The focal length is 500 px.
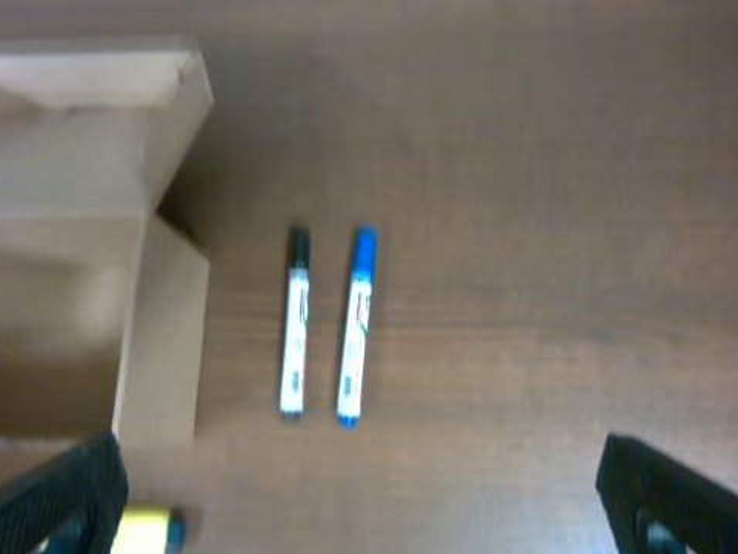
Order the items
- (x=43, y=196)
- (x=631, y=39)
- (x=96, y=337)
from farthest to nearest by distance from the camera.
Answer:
(x=631, y=39)
(x=96, y=337)
(x=43, y=196)

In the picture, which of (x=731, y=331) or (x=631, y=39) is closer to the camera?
(x=731, y=331)

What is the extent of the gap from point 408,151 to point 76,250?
0.260 metres

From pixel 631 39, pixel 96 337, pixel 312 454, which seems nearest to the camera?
pixel 312 454

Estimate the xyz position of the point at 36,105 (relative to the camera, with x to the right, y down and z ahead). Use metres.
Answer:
(-0.263, -0.136, 0.389)

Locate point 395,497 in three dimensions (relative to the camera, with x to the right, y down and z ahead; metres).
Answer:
(0.018, 0.149, 0.336)

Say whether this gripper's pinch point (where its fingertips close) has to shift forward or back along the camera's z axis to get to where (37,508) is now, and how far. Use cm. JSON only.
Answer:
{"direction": "back", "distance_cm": 2.5}

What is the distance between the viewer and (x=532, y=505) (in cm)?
32.9

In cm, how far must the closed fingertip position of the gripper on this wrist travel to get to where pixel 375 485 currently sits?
26.7

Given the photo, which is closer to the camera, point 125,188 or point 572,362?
point 125,188

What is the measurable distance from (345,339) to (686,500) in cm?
29.1

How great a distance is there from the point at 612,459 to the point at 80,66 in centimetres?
43.2

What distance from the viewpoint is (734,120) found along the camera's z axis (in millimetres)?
391

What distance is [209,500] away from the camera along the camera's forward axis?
0.344 m

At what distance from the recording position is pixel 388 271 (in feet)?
1.239

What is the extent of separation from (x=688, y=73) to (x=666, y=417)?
0.907 ft

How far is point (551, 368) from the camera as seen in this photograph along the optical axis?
351 millimetres

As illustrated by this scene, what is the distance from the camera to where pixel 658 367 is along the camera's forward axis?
0.347 metres

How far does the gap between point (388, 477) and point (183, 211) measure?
10.15 inches

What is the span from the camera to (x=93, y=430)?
0.361m

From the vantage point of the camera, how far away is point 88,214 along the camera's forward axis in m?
0.292

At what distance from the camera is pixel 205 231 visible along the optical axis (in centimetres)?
39.7

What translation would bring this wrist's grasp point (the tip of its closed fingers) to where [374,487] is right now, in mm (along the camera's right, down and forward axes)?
(4, 108, 244)

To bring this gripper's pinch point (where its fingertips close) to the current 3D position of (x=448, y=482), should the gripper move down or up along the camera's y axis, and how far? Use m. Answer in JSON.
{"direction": "down", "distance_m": 0.104}

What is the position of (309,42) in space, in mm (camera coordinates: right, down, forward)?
(-52, -207, 437)

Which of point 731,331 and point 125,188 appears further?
point 731,331

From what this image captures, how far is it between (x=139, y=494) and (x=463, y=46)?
43.3 centimetres
